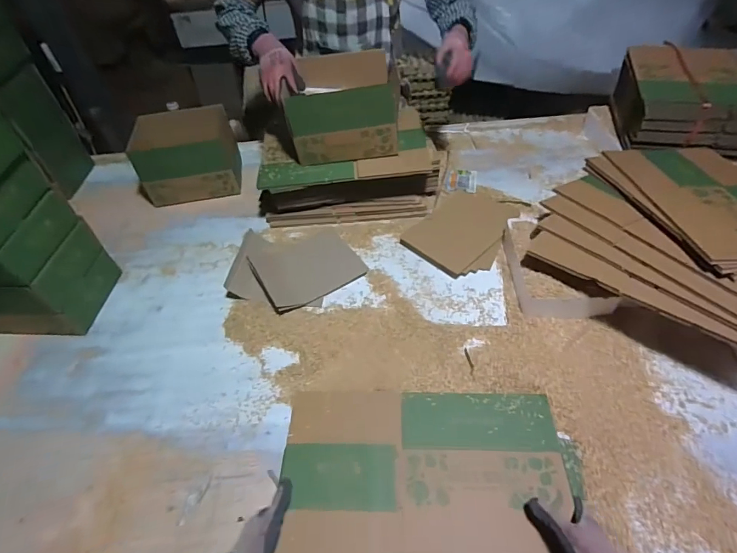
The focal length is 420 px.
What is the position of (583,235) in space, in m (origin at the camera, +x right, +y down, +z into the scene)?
(0.441, -0.084, 0.854)

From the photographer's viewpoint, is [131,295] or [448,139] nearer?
[131,295]

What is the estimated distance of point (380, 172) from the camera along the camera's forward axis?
1004 mm

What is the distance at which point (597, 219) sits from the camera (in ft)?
2.929

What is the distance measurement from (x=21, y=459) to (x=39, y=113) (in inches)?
34.20

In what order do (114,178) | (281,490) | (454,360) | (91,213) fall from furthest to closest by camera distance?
(114,178) > (91,213) > (454,360) > (281,490)

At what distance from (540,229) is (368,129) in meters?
0.449

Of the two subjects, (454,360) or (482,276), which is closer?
(454,360)

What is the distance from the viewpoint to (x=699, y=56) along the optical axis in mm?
1108

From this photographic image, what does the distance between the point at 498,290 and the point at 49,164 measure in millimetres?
1233

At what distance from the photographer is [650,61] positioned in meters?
1.095

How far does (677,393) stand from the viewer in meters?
0.766

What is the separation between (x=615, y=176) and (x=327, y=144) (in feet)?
2.218

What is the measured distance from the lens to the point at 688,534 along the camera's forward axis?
2.033 feet

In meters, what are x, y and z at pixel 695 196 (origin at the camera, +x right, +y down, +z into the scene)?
(0.698, -0.172, 0.890)

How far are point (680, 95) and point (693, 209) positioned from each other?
0.347 metres

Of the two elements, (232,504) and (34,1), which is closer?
(232,504)

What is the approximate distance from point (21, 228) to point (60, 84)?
3.318ft

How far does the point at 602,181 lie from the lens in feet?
3.204

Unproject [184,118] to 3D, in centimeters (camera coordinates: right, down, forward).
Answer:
(-51.6, -44.4, 116.9)

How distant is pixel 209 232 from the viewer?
3.632 ft

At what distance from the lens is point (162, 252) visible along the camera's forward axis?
1066mm

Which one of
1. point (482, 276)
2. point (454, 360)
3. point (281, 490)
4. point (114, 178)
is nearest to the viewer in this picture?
point (281, 490)
